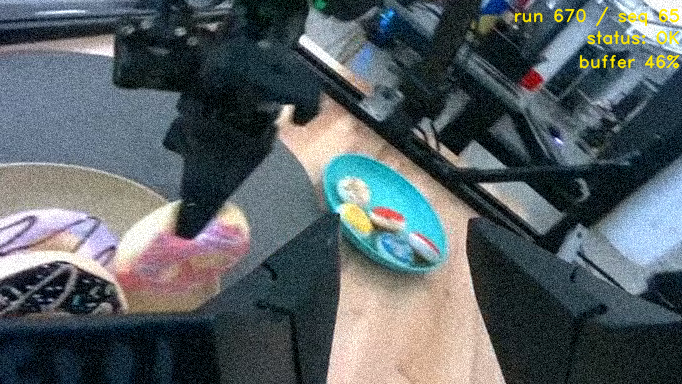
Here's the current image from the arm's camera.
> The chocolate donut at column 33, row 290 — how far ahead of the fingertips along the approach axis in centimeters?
8.0 centimetres
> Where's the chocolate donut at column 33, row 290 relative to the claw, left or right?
Left
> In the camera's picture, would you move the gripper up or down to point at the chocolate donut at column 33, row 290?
Down
